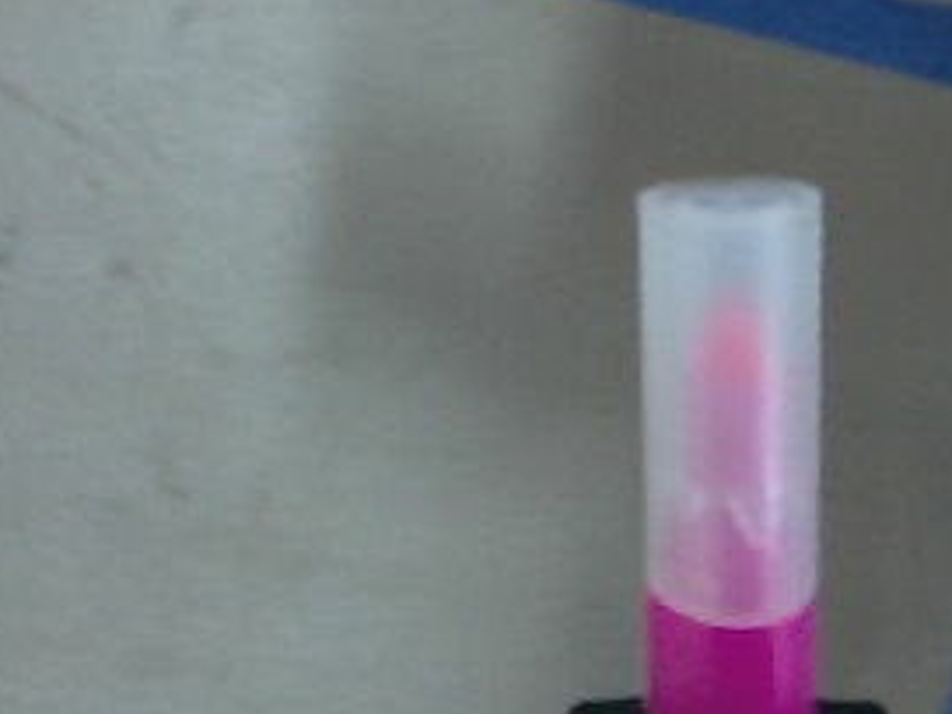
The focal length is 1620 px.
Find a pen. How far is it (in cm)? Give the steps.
Pixel: (726, 246)
Edge pixels: (649, 616), (813, 616)
Size in the image = 813 − 649 = 164 px
Physical size ≈ 1.5 cm
Distance = focal length × physical size ÷ size in the image = 1620 × 1.5 ÷ 164 = 14.8 cm
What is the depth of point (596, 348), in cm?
21.7
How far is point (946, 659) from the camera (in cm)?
23.3
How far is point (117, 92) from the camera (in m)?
0.205
